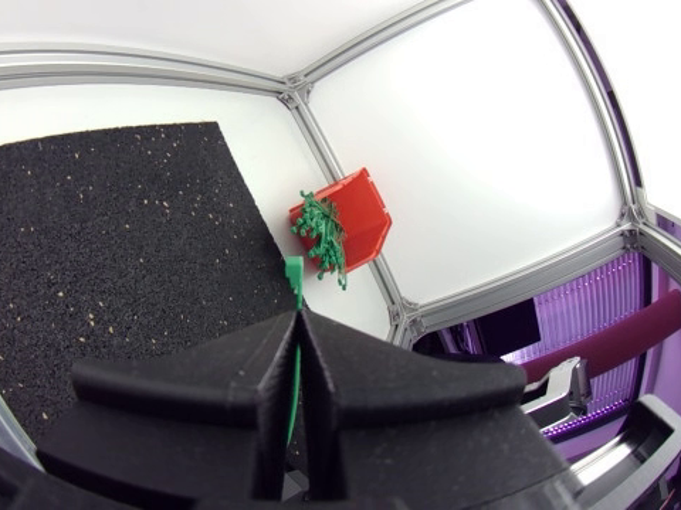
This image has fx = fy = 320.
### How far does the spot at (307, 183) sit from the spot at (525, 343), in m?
1.886m

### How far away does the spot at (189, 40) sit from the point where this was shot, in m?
0.380m

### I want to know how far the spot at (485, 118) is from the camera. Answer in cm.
67.5cm

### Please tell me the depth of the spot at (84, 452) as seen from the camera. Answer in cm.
2.4cm

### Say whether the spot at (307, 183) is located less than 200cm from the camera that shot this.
yes

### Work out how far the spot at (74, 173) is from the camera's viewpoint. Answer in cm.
23.1cm

